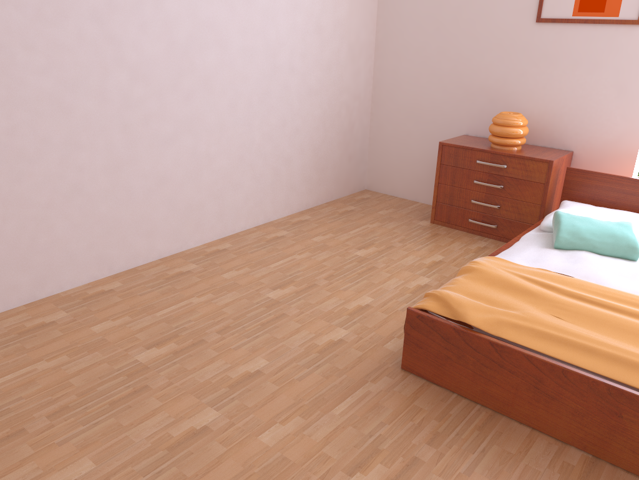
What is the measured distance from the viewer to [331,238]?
3843 millimetres

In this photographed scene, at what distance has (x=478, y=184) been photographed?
12.7ft

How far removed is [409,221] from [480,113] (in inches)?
38.1

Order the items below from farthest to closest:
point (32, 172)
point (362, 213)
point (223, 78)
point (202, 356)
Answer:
point (362, 213), point (223, 78), point (32, 172), point (202, 356)

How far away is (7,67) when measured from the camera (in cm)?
249

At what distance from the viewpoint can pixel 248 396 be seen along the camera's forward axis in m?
2.19

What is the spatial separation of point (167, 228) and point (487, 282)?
1.94 m

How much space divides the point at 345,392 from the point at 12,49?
2.10m

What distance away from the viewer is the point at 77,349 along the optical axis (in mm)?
2464

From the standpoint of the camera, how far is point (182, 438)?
6.42 ft

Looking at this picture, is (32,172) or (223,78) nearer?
(32,172)

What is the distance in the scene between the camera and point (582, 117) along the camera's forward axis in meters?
3.72

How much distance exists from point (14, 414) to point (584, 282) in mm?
2399

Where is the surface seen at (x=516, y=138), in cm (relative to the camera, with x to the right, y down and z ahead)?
(134, -69, 377)

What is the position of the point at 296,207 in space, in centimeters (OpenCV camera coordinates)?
(-18, -25, 432)

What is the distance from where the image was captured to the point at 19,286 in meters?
2.78

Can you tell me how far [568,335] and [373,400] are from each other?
2.55 ft

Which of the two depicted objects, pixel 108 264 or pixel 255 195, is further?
pixel 255 195

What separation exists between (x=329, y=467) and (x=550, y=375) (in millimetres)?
840

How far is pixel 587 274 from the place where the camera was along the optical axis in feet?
8.63

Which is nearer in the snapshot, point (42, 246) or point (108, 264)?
point (42, 246)

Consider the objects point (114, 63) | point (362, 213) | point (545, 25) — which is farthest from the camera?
point (362, 213)

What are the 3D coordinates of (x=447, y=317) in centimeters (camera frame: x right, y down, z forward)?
(52, 32, 226)
